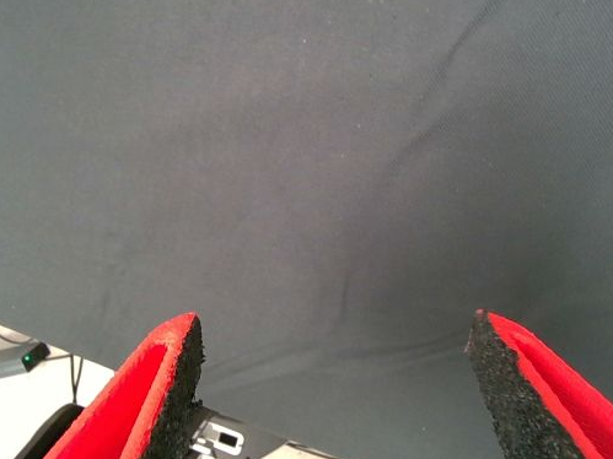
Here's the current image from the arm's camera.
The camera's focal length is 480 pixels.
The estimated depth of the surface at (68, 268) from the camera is 24.9 centimeters.
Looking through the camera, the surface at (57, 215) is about 24.1 centimeters away.
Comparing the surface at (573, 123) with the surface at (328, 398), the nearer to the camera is the surface at (573, 123).
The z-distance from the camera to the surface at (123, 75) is 21.3 centimeters.
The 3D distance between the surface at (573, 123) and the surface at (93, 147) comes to 21.3 centimeters.
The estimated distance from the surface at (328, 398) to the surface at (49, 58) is 21.6 centimeters.
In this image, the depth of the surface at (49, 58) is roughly 21.7 centimeters.
